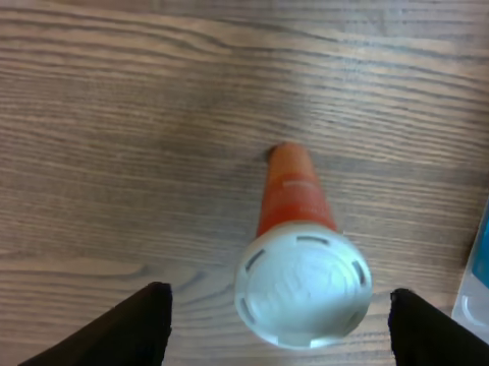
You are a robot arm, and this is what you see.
### Quick one: lateral offset from the jaws to the white cap?
Right by 6 mm

### What's the camera's distance to the white cap?
80 mm

### How far does the small orange bottle lie from the point of view of this shot?
78 mm

### Looking through the gripper camera, what's the vertical distance between the gripper's aim line and the white cap?
Up by 15 mm

### how much do i slide the jaws over and up or down so they're lined up on the small orange bottle
Right by 5 mm and up by 25 mm

